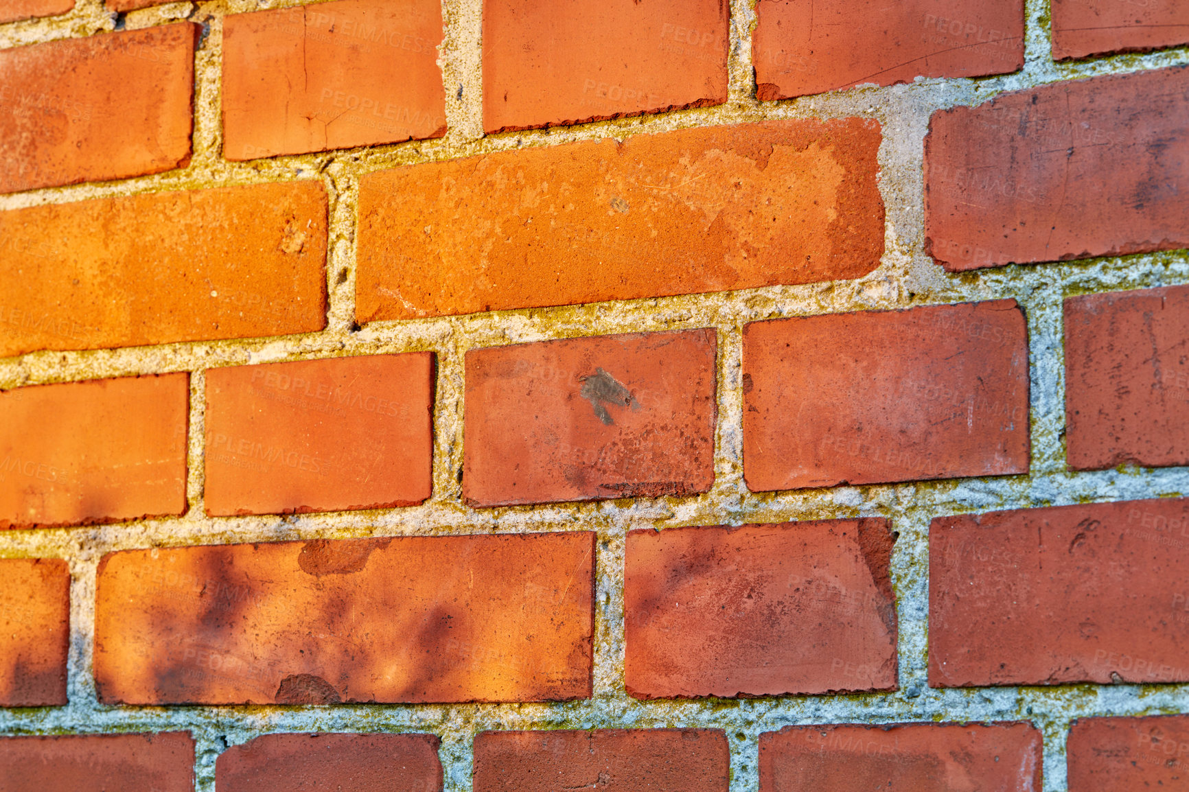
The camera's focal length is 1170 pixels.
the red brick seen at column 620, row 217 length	22.5 centimetres
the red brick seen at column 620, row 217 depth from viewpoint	50.7 centimetres
